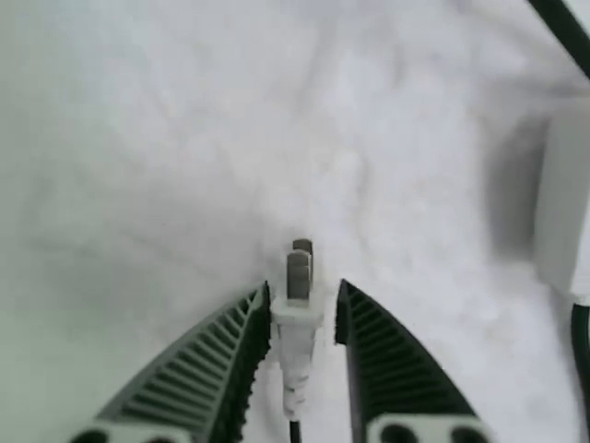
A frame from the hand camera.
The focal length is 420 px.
1. How far does the camera sit from the spot at pixel (536, 335) in centimetres?
I'd say 14.0 cm.
2. How far does the camera sit from the spot at pixel (561, 246) in centimetres?
I'd say 12.0 cm.
3. How far does the camera sit from the spot at pixel (164, 38) in centimetres?
I'd say 11.5 cm.
4. How far does the camera sit from the spot at pixel (300, 362) in centimetres?
I'd say 12.1 cm.
5. How far does the camera sit from the spot at pixel (418, 222) in centimetres?
I'd say 12.6 cm.
6. How far does the camera sit from the spot at pixel (428, 191) in centimetres?
I'd say 12.2 cm.
